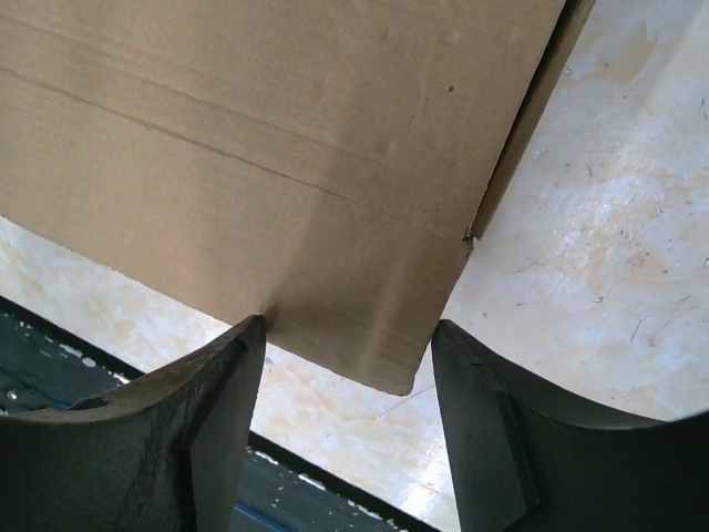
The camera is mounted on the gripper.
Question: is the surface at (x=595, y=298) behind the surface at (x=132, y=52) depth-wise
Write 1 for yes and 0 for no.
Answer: 1

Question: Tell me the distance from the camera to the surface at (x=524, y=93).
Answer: 11.2cm

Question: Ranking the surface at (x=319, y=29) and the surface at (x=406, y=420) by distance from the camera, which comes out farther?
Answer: the surface at (x=406, y=420)

